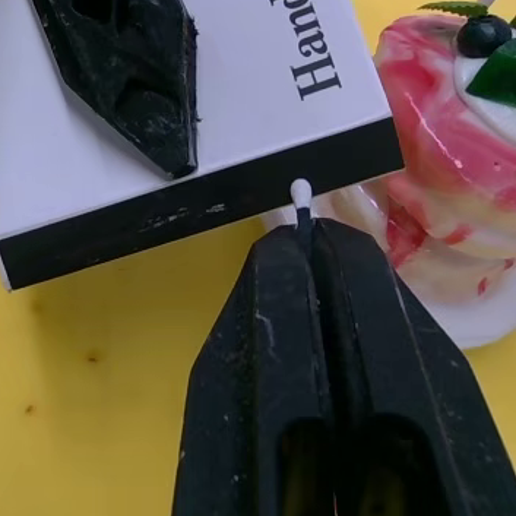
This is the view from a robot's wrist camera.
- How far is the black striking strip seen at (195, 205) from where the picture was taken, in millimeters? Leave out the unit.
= 107
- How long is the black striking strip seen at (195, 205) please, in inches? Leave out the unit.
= 3.1
